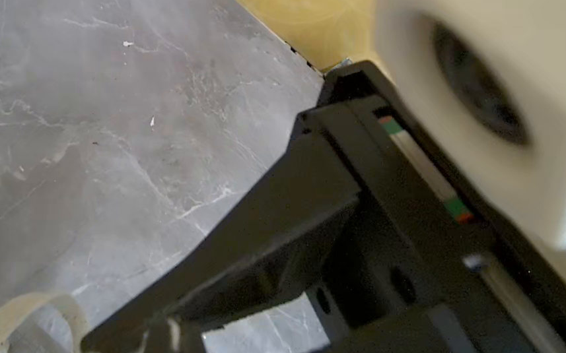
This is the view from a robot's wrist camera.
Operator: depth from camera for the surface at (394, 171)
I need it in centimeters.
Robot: 12.2
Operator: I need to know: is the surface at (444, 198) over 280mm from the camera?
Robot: no
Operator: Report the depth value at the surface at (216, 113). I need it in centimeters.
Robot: 37.7
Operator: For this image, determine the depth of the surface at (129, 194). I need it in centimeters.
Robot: 27.5
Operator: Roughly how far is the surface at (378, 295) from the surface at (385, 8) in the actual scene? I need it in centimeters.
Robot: 7.7
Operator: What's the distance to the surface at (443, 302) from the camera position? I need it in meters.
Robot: 0.108
